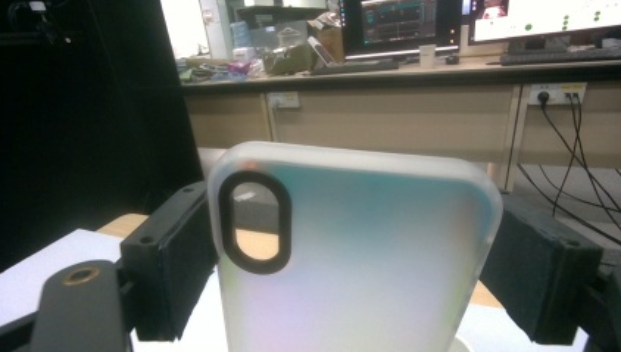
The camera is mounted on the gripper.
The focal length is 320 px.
### How do point column 501, row 159 and the frosted white phone case at column 352, row 257 compare, which is closer to the camera?
The frosted white phone case at column 352, row 257.

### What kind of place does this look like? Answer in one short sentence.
It looks like an indoor workspace with a cluttered desk in the background.

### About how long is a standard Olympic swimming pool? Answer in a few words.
About 50 metres

### How far does the camera sit from point column 462, row 252?
78 mm.

### Where along the depth axis is point column 530, row 193, counting from the camera?
1761 mm.

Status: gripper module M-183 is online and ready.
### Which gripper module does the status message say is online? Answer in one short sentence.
The gripper module that is online is M-183.

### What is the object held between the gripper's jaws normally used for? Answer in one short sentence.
It is normally used to protect a phone from knocks and scratches.

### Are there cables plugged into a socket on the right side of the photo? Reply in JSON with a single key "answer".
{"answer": "yes"}

